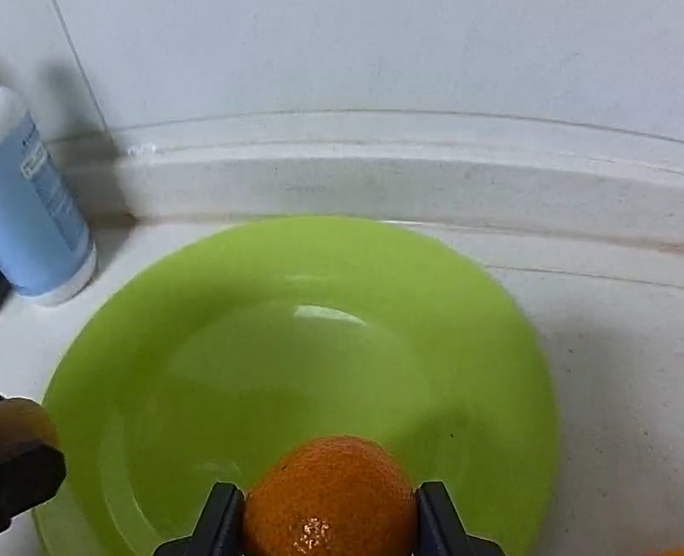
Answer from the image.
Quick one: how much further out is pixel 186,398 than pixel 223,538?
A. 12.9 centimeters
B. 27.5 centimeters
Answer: A
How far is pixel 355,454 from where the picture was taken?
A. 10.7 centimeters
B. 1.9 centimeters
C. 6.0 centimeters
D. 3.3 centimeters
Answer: A
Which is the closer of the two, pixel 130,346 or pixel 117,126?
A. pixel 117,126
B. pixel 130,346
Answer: B
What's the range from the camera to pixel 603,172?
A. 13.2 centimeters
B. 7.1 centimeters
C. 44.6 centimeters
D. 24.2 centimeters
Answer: D
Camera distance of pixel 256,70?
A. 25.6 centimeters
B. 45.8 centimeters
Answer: A
